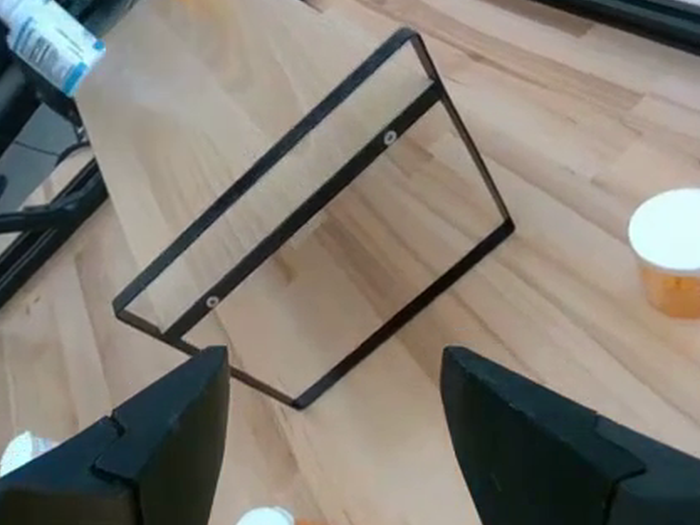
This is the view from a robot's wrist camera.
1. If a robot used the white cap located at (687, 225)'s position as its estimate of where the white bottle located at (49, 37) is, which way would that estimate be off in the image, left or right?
right
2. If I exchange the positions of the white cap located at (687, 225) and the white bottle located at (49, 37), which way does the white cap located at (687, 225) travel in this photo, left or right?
left
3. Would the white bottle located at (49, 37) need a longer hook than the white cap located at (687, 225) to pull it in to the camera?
yes
